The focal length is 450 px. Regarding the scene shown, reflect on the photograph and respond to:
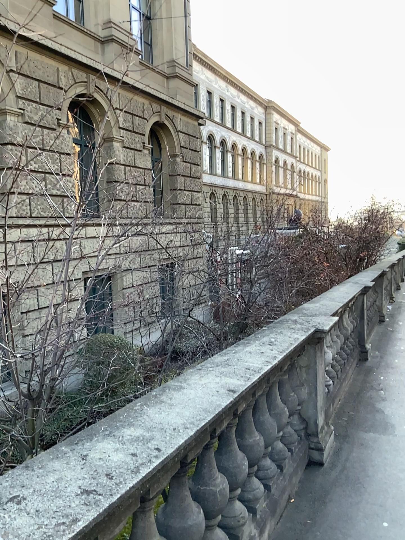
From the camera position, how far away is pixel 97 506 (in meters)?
1.05

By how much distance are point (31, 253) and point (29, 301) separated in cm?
34

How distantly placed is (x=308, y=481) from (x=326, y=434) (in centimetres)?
70

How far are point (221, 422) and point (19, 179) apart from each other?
1.28 metres

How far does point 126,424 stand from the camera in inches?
58.2

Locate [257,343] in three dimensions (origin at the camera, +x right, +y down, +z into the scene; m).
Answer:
(0.33, 0.47, 2.62)

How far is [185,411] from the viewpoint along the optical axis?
1599 mm

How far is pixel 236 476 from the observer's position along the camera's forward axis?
86.4 inches

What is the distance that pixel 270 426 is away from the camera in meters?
2.78

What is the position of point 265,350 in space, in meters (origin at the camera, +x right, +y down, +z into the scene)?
(0.36, 0.48, 2.49)

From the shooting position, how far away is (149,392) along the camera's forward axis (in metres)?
1.84

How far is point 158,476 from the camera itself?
4.28ft

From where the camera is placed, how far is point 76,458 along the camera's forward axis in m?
1.26

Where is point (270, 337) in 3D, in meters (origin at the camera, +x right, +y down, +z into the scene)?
(0.42, 0.45, 2.74)

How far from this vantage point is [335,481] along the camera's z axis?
122 inches

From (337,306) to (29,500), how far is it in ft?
10.6

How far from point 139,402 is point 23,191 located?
879 millimetres

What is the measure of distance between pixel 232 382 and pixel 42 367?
801mm
